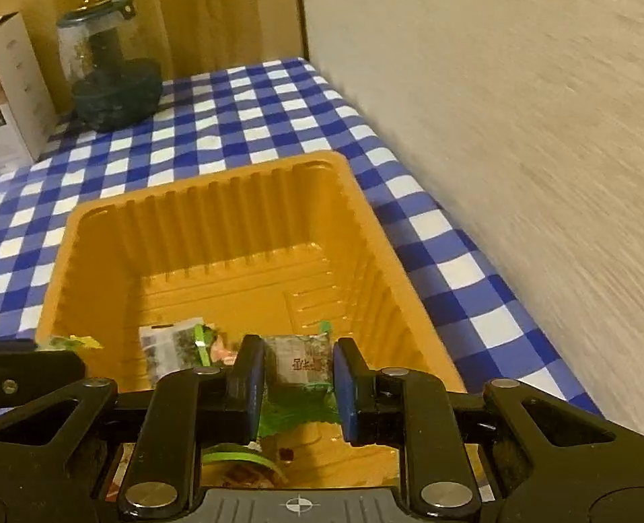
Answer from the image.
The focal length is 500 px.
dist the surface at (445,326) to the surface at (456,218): 5 inches.
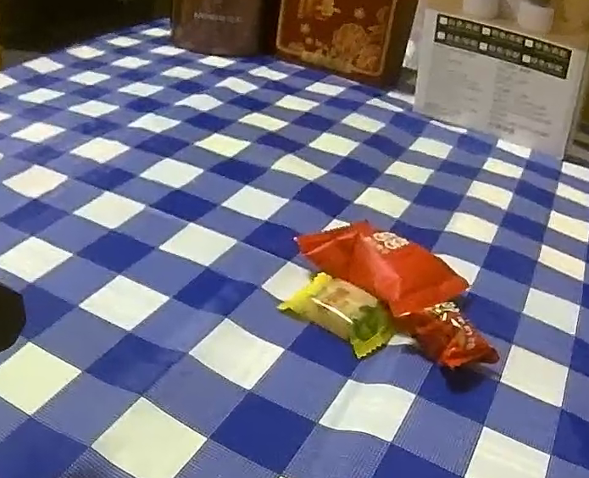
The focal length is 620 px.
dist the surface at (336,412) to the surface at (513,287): 5 inches.
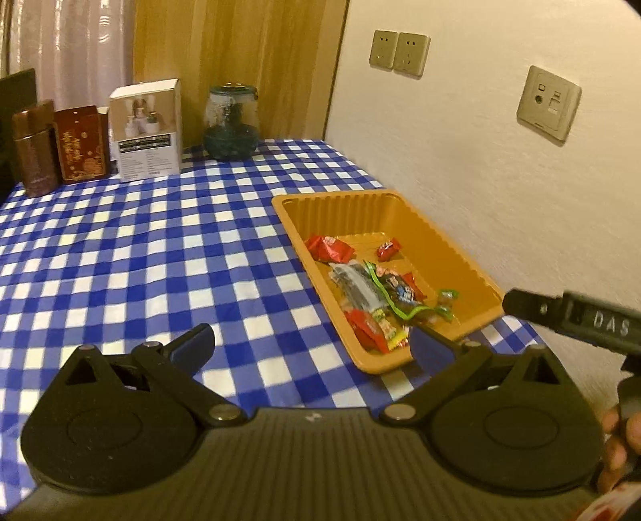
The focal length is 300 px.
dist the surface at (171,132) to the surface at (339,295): 17 inches.
